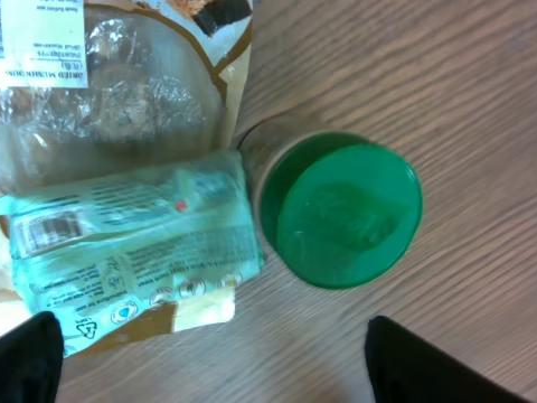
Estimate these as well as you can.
Which way and how far, horizontally and vertically, to line the fingers up with the green-lidded jar? No need to be exact.
=> You point straight at the green-lidded jar after moving 4 centimetres right and 1 centimetre up.
Determine how far the end effector tips are from the green packet. No need to be exact.
=> The distance separating the green packet from the fingertips is 8 centimetres.
How far ahead of the fingertips, in the direction they point, is the green-lidded jar? No need to be exact.
=> Along where the gripper points, the separation between its tips and the green-lidded jar is 6 centimetres.
